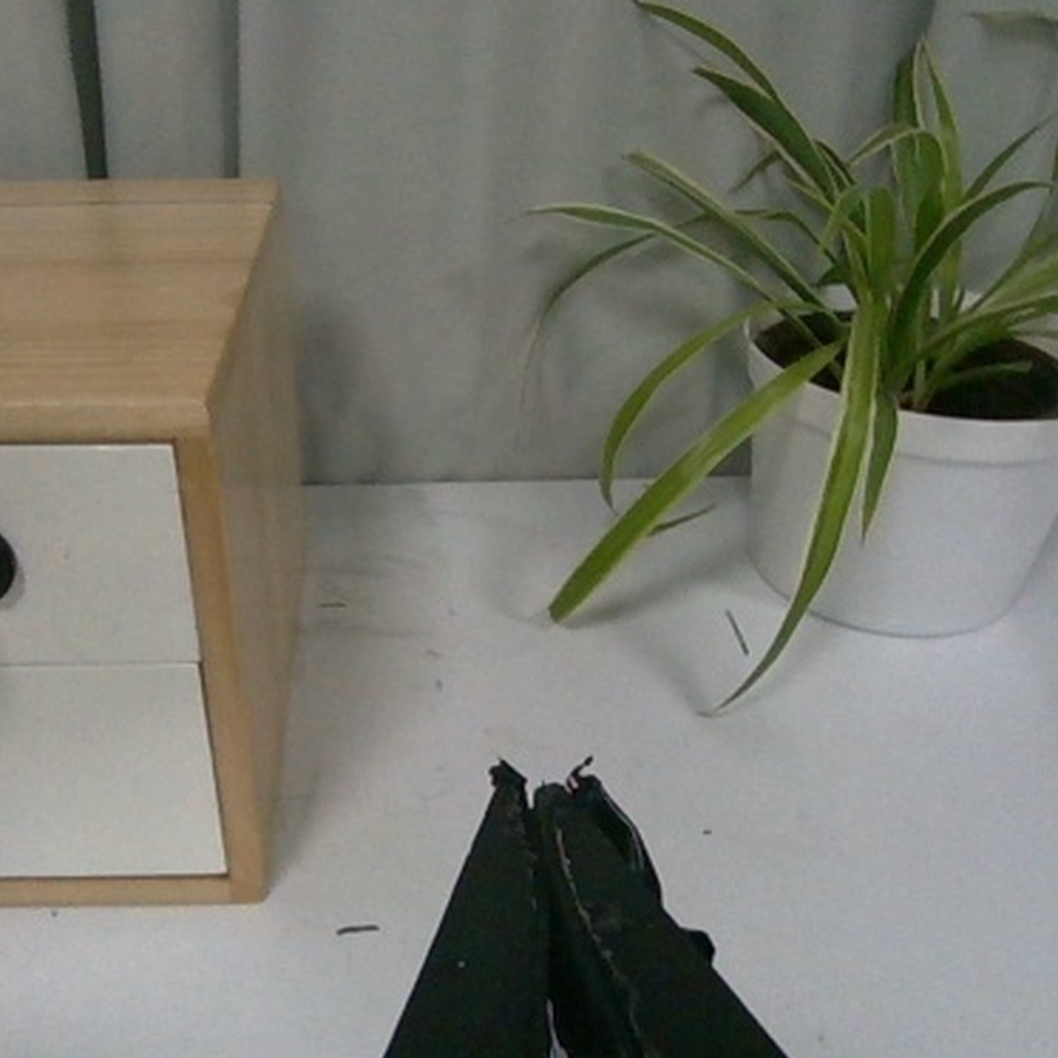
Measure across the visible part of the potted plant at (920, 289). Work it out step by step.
Physical span ~ 29.2 cm
Opposite edges: (912, 629), (926, 42)
Apparent span = sqrt((926 - 912)**2 + (629 - 42)**2) = 587 px
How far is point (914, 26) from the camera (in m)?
0.57
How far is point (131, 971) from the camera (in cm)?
40.8
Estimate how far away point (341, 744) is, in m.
0.51
